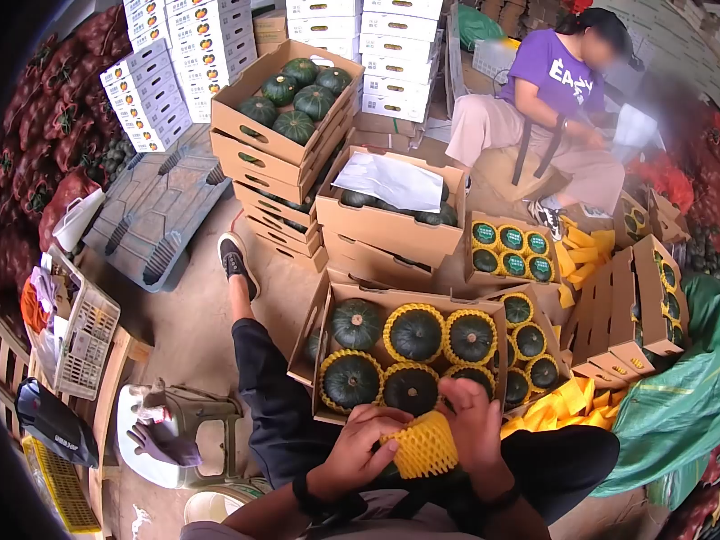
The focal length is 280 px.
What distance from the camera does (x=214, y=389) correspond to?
0.697 metres

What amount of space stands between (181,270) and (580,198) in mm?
1527

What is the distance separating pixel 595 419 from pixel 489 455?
659 mm

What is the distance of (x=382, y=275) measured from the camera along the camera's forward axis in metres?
0.854

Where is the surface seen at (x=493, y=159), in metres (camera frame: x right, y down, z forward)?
(0.535, -0.455, 0.972)

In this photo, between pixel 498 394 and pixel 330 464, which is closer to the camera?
pixel 330 464

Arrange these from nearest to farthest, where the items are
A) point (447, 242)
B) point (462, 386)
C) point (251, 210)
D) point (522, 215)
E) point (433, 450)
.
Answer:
point (433, 450), point (462, 386), point (447, 242), point (251, 210), point (522, 215)

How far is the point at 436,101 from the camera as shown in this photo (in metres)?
1.333

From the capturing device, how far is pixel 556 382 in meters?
0.620

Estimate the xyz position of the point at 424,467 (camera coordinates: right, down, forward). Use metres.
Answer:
(0.063, 0.219, 0.243)

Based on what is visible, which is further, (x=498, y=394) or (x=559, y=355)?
(x=559, y=355)

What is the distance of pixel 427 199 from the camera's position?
0.646 metres

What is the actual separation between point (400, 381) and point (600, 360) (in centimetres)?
58.8

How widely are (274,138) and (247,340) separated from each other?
47.0 cm

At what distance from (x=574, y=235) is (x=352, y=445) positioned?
3.723 feet

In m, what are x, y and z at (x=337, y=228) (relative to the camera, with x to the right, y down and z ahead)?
(-0.062, -0.110, 0.743)

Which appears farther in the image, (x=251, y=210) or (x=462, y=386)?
(x=251, y=210)

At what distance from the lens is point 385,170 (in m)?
0.687

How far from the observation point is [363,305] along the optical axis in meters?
0.522

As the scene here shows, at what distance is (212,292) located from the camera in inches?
34.06

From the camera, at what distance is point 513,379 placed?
640 mm

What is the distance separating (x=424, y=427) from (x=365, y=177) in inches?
22.40

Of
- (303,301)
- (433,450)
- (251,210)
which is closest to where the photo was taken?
(433,450)
